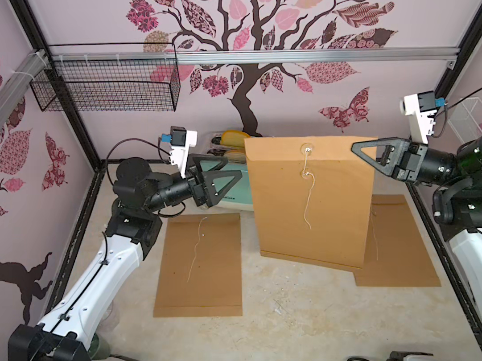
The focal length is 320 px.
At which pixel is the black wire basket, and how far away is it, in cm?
(145, 75), 95.1 cm
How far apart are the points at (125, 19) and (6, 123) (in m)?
0.407
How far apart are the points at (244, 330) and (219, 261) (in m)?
0.213
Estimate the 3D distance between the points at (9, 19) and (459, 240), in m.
1.091
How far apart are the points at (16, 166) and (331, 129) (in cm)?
98.6
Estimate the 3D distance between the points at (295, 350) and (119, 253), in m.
0.537
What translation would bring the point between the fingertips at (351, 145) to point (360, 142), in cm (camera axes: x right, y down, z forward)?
1.3, -0.5, -0.9
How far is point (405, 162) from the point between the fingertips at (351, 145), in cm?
9.2
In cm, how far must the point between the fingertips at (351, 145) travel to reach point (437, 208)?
16.9
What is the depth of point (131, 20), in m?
0.879
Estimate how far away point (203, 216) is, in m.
1.059
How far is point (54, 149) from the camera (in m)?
1.002
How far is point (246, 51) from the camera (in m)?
0.940
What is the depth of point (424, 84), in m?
1.046
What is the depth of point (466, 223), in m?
0.485
